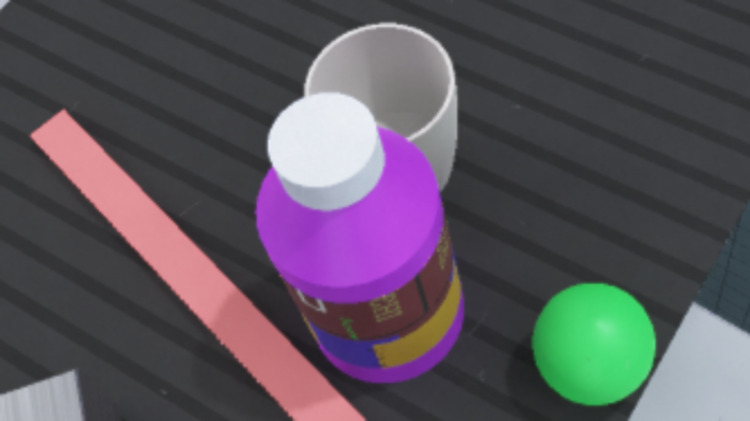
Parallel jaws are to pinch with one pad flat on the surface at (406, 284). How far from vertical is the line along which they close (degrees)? 90
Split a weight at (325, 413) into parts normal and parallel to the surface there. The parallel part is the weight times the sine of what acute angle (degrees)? 0
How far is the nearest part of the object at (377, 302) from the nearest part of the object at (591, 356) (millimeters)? 28
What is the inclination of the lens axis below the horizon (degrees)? 60
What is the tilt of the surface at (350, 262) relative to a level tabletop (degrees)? 58
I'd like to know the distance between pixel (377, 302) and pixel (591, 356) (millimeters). 70
